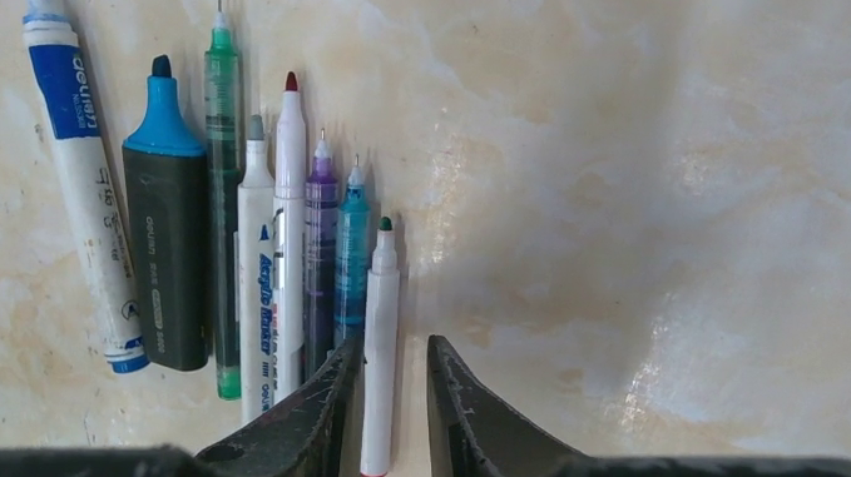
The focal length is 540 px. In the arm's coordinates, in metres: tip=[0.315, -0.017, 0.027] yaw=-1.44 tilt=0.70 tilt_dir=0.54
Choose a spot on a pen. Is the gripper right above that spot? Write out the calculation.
Pen: pixel (382, 278)
Where the gripper would land: (412, 328)
Gap right in the picture ≈ -0.006 m
Gap up in the picture ≈ 0.017 m
Picture right, in the arm's axes = (cos(yaw), sin(yaw)) = (cos(-1.44), sin(-1.44)) = (0.130, -0.991)
Picture up, in the arm's axes = (-sin(yaw), cos(yaw)) = (0.991, 0.130)
Move = gap right · picture right + gap up · picture up = -0.006 · (0.130, -0.991) + 0.017 · (0.991, 0.130) = (0.016, 0.008) m
Goal = tip + move = (0.315, -0.017) + (0.016, 0.008) = (0.331, -0.009) m
Distance to move = √(0.016² + 0.008²) = 0.018 m
Lined up (within 0.02 m)? 0.018 < 0.02, so yes
